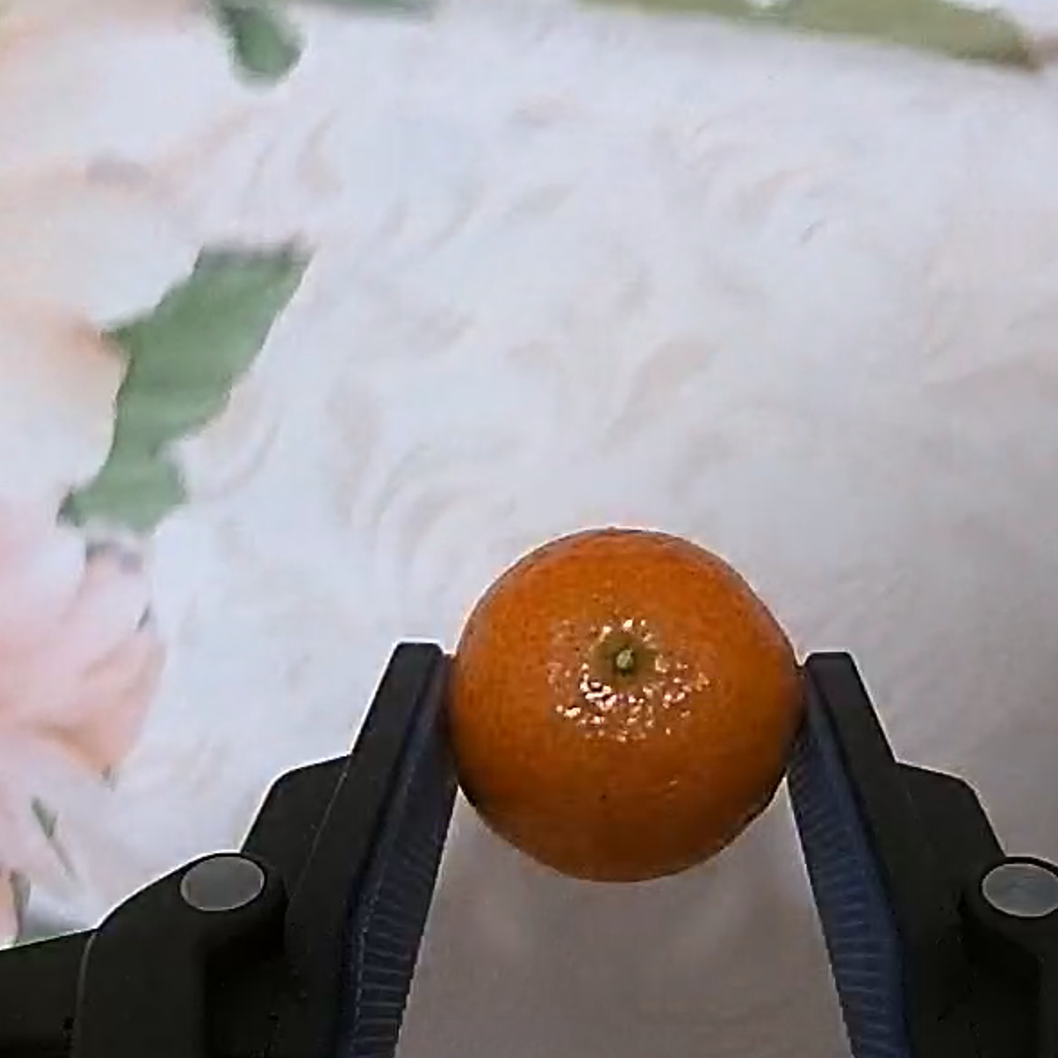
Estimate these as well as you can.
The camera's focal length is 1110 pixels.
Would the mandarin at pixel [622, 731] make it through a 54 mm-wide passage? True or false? True
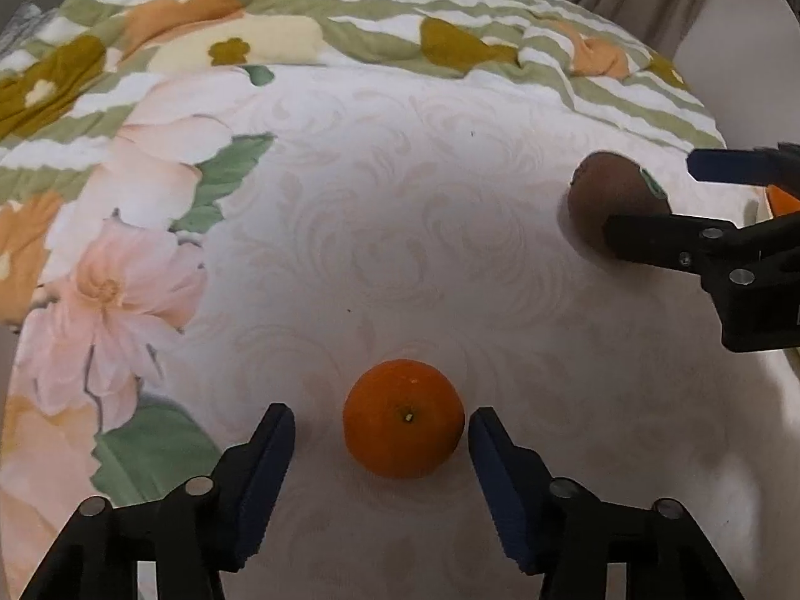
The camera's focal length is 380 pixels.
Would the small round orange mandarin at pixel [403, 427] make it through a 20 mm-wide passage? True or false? False
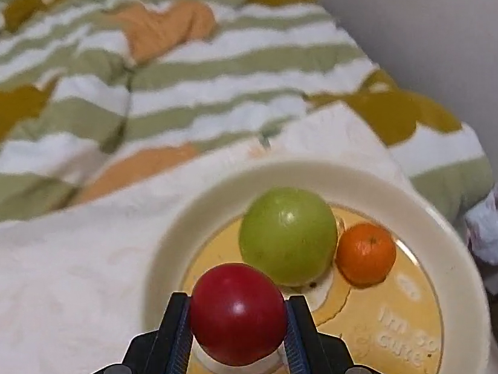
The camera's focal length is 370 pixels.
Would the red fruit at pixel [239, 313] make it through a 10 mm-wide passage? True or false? False
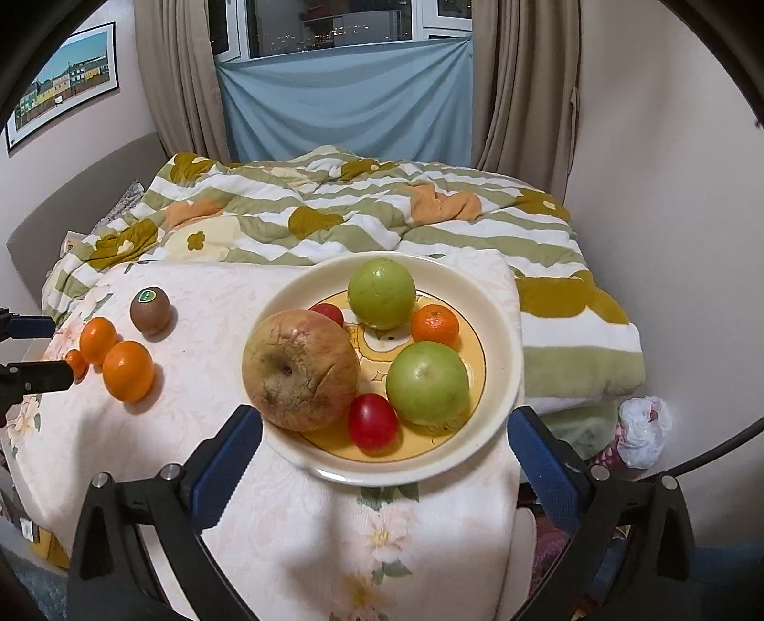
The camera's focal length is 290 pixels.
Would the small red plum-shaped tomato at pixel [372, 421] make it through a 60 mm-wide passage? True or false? True
